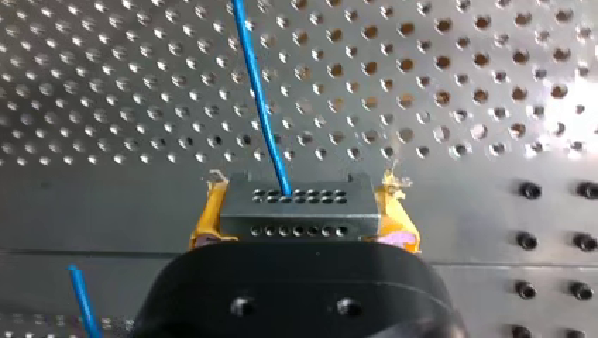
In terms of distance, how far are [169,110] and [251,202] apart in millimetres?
184

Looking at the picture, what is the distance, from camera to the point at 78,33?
0.280 metres

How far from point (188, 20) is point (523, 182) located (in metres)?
0.221

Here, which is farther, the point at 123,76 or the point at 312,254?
the point at 123,76

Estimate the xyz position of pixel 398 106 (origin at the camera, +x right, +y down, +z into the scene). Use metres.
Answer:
(0.059, -0.040, 0.247)

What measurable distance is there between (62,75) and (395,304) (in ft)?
0.960

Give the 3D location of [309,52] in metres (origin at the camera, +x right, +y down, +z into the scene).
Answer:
(0.007, -0.072, 0.251)

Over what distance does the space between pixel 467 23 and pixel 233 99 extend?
0.142 metres

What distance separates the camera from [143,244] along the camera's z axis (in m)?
0.299

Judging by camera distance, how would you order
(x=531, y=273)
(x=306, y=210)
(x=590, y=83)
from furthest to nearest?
(x=531, y=273), (x=590, y=83), (x=306, y=210)

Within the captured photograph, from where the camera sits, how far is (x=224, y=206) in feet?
0.371

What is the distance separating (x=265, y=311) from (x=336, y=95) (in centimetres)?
19.7

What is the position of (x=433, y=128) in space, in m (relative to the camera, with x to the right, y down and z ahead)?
(0.079, -0.026, 0.245)

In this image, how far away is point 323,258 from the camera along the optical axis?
0.082 m

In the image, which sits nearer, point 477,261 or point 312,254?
point 312,254

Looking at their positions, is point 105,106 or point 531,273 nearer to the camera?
point 531,273

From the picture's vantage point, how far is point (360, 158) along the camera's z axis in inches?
10.10

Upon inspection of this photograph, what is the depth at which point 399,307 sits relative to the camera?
7.1 centimetres

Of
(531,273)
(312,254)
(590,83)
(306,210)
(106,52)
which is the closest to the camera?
(312,254)

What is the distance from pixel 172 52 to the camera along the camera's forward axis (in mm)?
269

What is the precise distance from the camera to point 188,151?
0.279 m

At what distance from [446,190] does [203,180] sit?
153mm

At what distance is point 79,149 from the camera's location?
0.297 m
